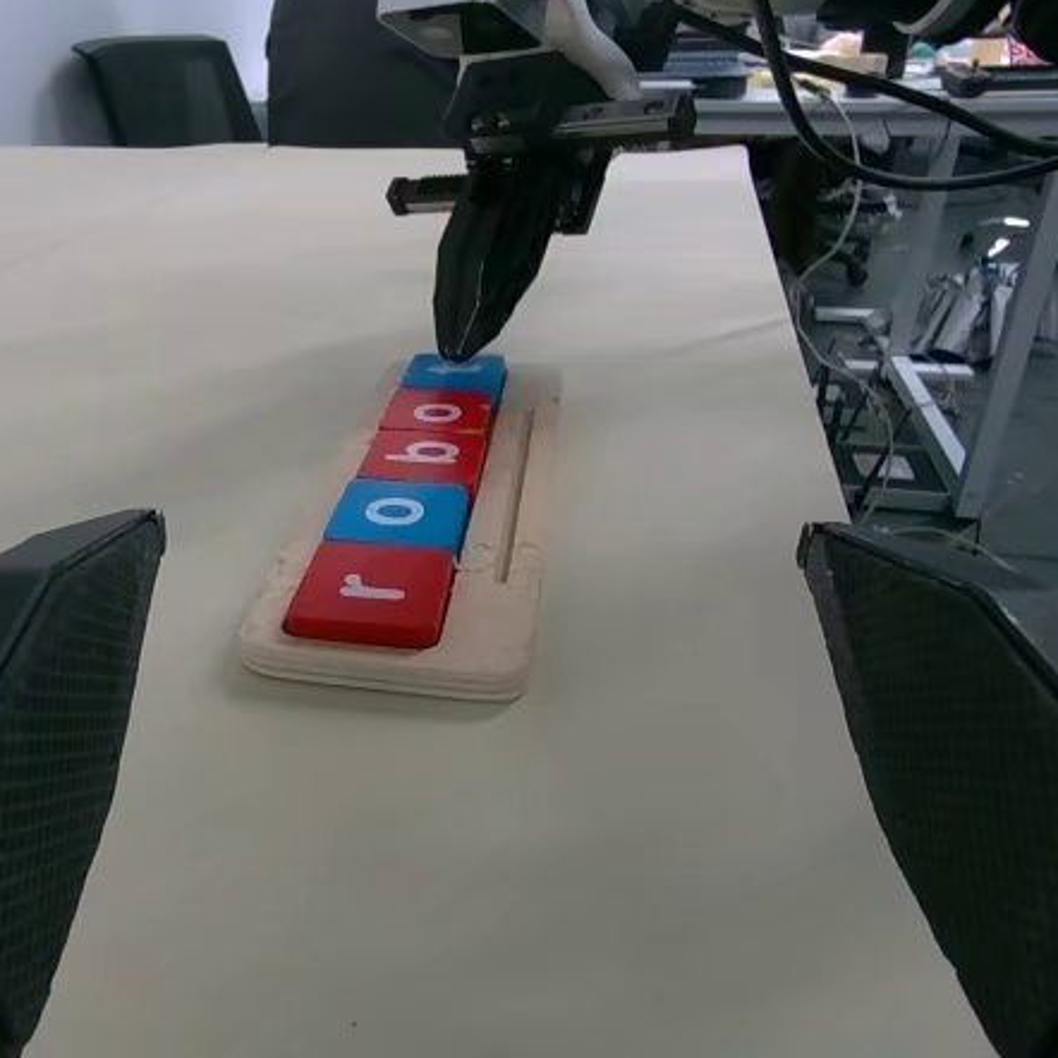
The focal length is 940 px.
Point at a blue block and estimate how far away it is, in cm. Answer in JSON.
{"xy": [396, 513], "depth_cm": 22.8}
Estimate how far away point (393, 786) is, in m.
0.175
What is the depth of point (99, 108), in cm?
103.0
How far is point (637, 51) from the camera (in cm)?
33.0
